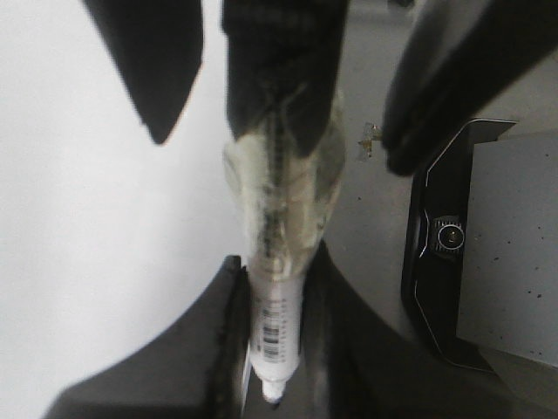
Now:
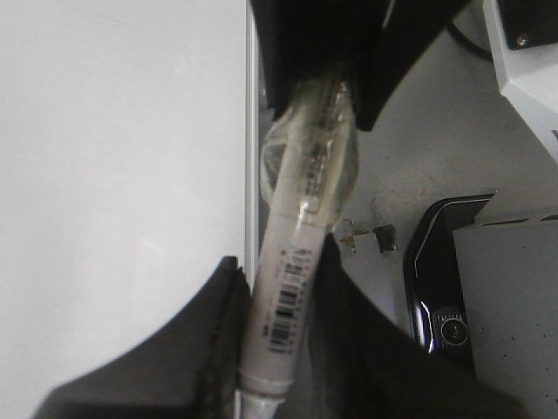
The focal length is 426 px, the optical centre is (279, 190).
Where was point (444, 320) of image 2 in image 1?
[443, 226]
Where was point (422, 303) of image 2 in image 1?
[425, 211]
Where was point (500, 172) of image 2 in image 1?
[533, 103]
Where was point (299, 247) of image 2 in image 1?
moved
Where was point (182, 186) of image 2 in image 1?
out of view
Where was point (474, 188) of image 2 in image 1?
[504, 115]
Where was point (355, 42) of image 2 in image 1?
moved
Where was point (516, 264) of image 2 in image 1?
[533, 173]
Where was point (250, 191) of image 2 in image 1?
hidden
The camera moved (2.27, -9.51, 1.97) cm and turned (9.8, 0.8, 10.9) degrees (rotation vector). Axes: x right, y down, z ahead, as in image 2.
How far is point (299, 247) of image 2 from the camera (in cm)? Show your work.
Match in image 1: it moved, so can't triangulate
Depth ≈ 10.3 cm
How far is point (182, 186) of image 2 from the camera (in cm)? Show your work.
Match in image 1: out of view, so can't triangulate
Depth ≈ 37.1 cm
